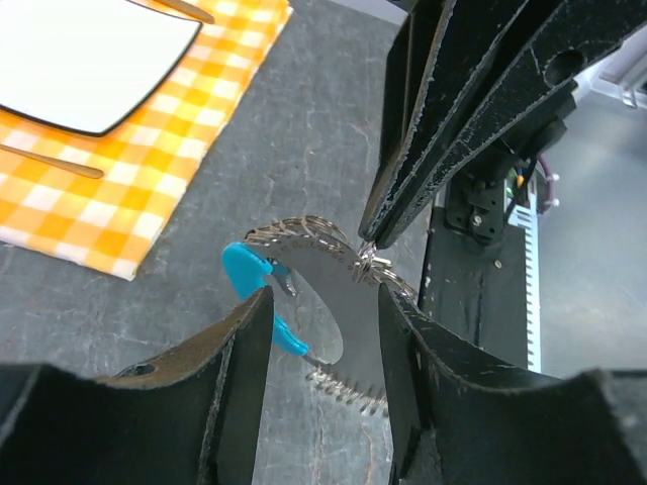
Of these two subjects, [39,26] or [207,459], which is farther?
[39,26]

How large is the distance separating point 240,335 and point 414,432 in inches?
1.81

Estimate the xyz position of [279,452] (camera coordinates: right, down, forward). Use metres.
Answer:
(-0.039, 0.164, 0.310)

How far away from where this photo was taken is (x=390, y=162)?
141 mm

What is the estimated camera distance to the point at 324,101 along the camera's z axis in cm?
50.0

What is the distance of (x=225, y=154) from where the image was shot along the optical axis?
43.2 centimetres

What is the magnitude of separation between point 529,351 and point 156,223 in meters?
0.382

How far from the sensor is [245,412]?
10.0 centimetres

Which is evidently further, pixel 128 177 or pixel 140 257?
pixel 128 177

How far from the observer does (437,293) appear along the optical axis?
0.403 m

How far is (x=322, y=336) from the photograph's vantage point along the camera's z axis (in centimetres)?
36.0

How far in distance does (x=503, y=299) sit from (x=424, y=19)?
34.6 centimetres

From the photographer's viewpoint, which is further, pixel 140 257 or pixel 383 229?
pixel 140 257

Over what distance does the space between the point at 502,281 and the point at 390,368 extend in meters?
0.347

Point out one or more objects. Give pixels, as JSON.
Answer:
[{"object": "curved blue tag", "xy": [254, 288]}]

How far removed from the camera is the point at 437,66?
10.7 centimetres

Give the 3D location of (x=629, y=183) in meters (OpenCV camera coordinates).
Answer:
(0.413, -0.083, 0.539)

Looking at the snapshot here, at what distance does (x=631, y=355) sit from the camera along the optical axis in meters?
0.413
